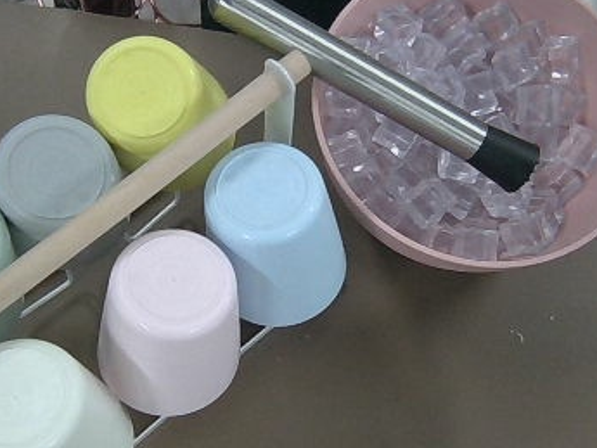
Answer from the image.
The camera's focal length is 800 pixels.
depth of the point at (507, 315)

21.0 inches

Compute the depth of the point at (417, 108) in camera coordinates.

18.1 inches

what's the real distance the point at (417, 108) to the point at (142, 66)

6.3 inches

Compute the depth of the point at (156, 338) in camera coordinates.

13.7 inches

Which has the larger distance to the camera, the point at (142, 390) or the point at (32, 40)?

the point at (32, 40)

